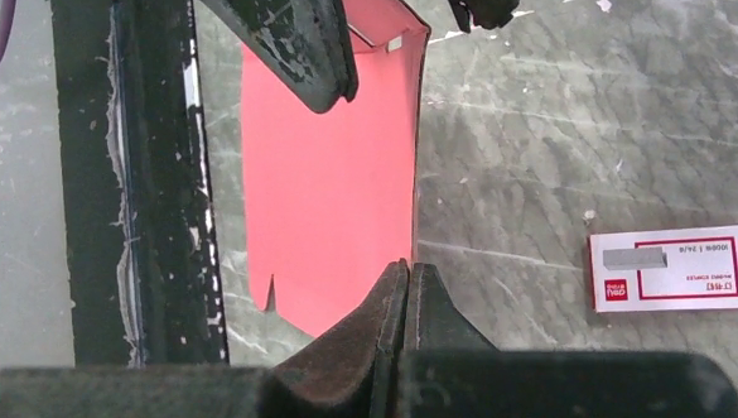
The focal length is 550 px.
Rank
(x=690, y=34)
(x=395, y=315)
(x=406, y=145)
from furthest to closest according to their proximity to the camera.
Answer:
(x=690, y=34), (x=406, y=145), (x=395, y=315)

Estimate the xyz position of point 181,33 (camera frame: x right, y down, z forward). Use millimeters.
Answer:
(-126, -119, 387)

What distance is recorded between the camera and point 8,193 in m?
0.43

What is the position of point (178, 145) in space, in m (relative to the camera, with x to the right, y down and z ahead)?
(-0.124, -0.041, 0.377)

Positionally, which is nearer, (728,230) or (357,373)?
(357,373)

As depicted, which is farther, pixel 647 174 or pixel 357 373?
pixel 647 174

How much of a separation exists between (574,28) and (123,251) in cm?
31.2

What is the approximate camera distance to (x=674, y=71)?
0.26m

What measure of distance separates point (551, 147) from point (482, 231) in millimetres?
58

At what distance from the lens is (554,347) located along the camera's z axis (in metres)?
0.27

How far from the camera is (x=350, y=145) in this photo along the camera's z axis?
0.21 meters

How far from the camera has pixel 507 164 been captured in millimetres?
287

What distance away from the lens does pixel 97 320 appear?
0.38 meters

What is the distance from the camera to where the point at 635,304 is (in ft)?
0.79

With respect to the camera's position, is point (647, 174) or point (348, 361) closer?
point (348, 361)

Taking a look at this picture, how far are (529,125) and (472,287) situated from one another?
0.300 ft

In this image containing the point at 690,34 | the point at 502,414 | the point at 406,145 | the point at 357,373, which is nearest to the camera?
the point at 502,414

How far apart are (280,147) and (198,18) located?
0.16m

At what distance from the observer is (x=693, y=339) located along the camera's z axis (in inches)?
9.51

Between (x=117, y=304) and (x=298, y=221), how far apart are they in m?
0.17

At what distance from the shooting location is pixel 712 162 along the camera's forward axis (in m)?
0.25

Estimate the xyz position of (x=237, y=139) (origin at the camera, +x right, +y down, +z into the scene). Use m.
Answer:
(-0.082, -0.044, 0.359)

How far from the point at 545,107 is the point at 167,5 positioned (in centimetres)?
27.2
